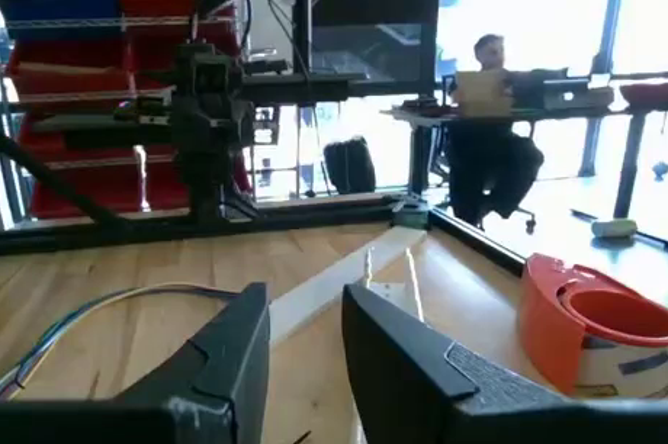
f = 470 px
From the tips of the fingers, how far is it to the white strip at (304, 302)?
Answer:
394 millimeters
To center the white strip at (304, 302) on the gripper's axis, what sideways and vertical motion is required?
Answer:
right: 29 millimeters; down: 196 millimeters
